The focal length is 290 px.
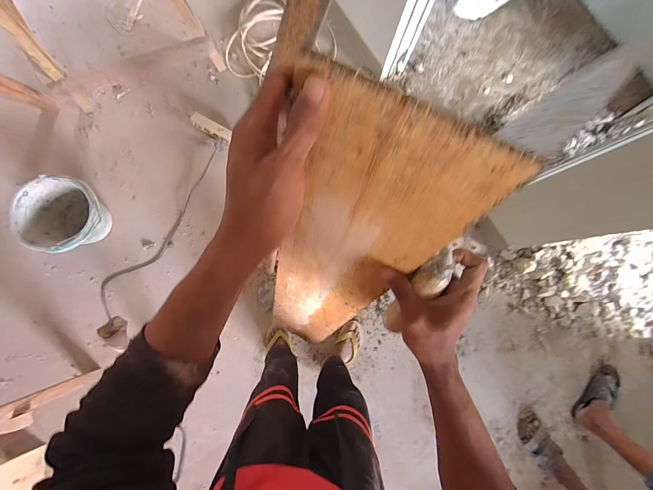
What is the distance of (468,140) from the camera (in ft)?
0.512

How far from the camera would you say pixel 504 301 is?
4.153ft

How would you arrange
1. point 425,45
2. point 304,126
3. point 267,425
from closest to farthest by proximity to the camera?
point 304,126 → point 267,425 → point 425,45

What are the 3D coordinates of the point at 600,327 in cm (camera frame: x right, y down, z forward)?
(120.2, 36.2, 127.5)

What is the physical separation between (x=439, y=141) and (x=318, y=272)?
0.267m

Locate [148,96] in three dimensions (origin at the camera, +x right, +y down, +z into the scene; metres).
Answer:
(-0.816, -0.683, 1.332)

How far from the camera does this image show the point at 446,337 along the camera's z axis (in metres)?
0.283

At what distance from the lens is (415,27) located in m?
1.119

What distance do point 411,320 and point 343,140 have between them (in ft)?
0.616

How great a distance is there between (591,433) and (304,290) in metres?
1.502

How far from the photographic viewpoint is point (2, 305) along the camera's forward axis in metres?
1.168

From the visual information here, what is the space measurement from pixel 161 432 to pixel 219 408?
1.077 m

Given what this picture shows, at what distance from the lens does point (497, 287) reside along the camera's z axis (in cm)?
127.0

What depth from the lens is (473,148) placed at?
0.520 feet

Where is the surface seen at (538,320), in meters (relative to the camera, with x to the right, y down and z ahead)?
(0.914, 0.324, 1.255)

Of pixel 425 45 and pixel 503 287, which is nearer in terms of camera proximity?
pixel 503 287

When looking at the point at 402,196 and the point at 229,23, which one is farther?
the point at 229,23

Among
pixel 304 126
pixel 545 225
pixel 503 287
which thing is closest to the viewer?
pixel 304 126

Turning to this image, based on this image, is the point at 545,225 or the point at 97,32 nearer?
the point at 545,225

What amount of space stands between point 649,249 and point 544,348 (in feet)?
2.165

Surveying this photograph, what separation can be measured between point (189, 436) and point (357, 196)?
4.394ft

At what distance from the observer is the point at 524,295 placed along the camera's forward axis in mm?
1263

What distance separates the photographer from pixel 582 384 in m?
1.230
